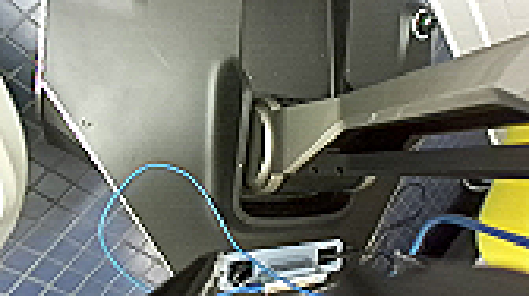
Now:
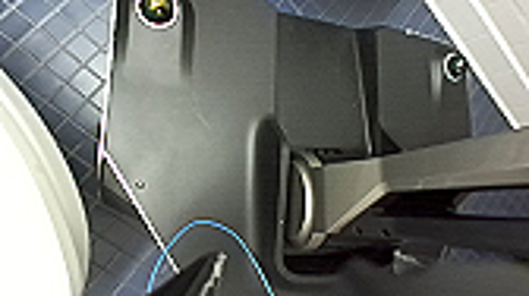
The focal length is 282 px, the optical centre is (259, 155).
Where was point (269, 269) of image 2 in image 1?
[228, 215]
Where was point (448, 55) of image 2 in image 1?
[419, 11]
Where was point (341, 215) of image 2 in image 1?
[299, 155]
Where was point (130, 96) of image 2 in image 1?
[73, 20]
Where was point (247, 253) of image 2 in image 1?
[206, 199]
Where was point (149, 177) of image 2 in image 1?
[97, 116]
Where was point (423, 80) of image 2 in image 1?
[391, 35]
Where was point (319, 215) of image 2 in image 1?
[278, 156]
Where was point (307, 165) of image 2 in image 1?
[269, 111]
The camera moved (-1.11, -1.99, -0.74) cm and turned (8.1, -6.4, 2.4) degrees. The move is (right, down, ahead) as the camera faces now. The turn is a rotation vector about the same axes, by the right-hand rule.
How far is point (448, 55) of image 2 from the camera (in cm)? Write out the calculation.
In image 1: (419, 11)
Lens distortion: small
With the camera's turn undone = (419, 11) rotated by (-8.1, 6.4, -2.4) degrees = (446, 43)
Disparity in y = 43 - 55 = -12 px
Pixels from centre = 43 - 155 = -112 px
Depth = (focal length · move down - pixels from centre · move ahead) / disparity = (282 · (-1.99) - (-112) · (-0.74)) / (-12) = (-561.18 - 82.88) / (-12) = -644.06 / (-12) = 53.7 cm
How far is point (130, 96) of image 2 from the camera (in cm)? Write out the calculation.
In image 1: (73, 20)
Lens distortion: small
With the camera's turn undone = (73, 20) rotated by (-8.1, 6.4, -2.4) degrees = (119, 79)
Disparity in y = 79 - 96 = -17 px
Pixels from centre = 79 - 155 = -76 px
Depth = (focal length · move down - pixels from centre · move ahead) / disparity = (282 · (-1.99) - (-76) · (-0.74)) / (-17) = (-561.18 - 56.24) / (-17) = -617.42 / (-17) = 36.3 cm
